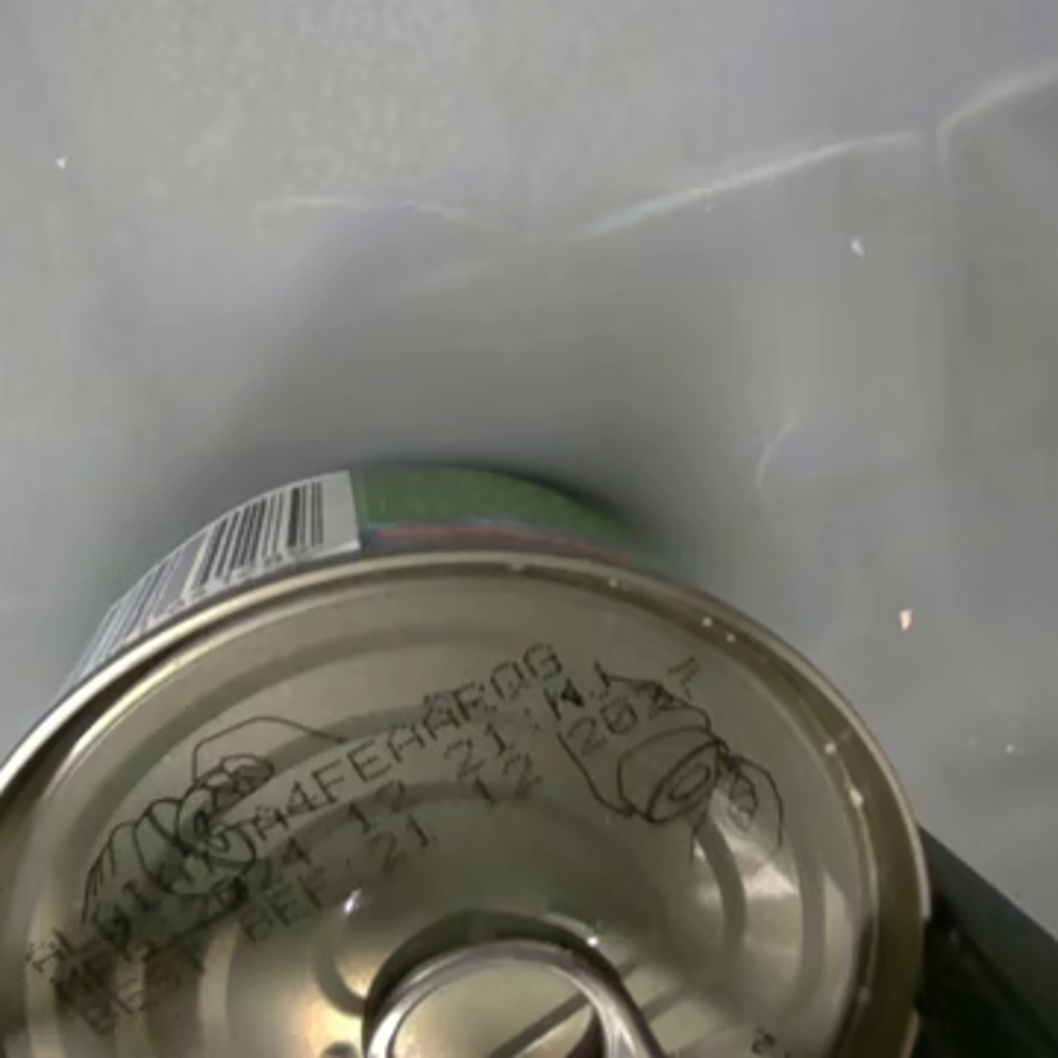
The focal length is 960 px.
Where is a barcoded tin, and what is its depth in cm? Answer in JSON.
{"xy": [421, 733], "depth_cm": 6.4}
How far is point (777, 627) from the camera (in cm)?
10.3
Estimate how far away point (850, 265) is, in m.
0.092
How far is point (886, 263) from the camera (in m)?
0.092
